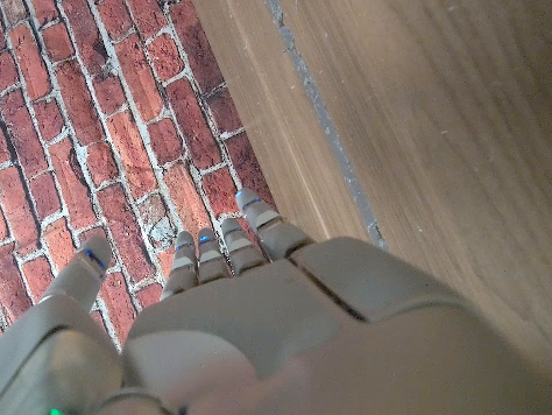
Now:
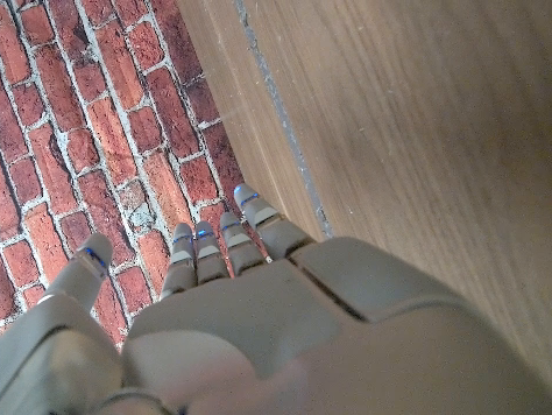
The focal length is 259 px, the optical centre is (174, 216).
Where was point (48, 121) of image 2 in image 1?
[68, 136]
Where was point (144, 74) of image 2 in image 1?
[164, 85]
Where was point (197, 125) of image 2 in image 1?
[219, 135]
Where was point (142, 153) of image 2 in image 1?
[162, 165]
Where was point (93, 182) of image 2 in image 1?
[112, 196]
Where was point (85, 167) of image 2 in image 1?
[104, 181]
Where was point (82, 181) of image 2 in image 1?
[101, 195]
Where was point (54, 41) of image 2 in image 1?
[74, 57]
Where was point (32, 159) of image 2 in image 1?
[51, 173]
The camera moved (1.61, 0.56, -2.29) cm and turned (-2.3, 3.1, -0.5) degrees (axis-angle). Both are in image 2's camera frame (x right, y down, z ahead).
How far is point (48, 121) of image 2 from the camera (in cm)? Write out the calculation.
Match in image 1: (68, 136)
Lens distortion: small, but non-square pixels can throw off triangulation
Estimated depth ≈ 56.2 cm
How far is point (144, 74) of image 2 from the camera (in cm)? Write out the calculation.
Match in image 1: (164, 85)
Lens distortion: small, but non-square pixels can throw off triangulation
Estimated depth ≈ 55.4 cm
